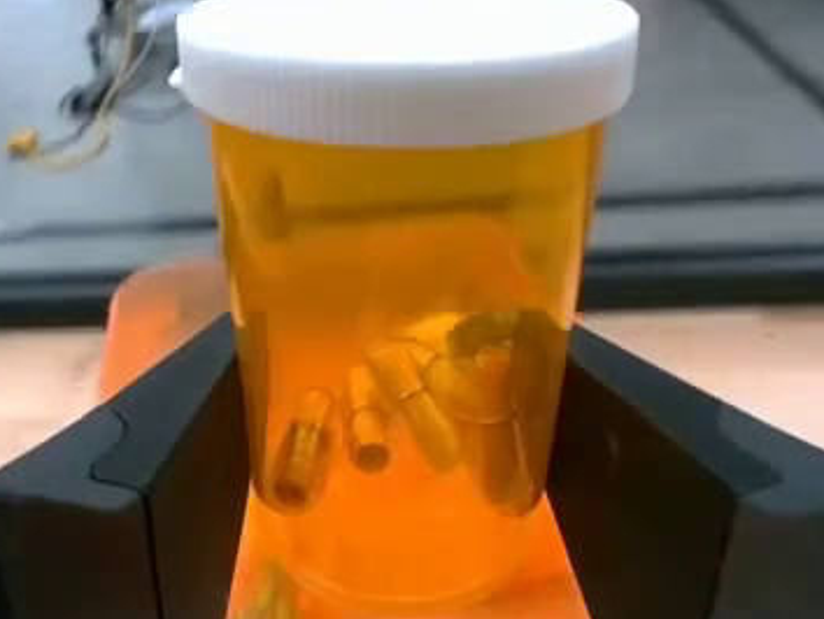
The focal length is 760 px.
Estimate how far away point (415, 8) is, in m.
0.080
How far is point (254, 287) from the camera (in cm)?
8.0
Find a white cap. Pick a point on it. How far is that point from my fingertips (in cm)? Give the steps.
Where the fingertips would meet: pixel (398, 348), depth: about 11.0 cm
White cap: pixel (378, 59), depth: about 6.2 cm
Forward = object depth - fingertip depth = 6.2 - 11.0 = -4.8 cm
Right of the fingertips: about -0.6 cm
Down from the fingertips: about -3.2 cm
Straight-line distance = sqrt(forward^2 + right^2 + down^2) = sqrt((-4.8)^2 + (-0.6)^2 + (-3.2)^2) = 5.8 cm
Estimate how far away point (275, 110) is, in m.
0.067
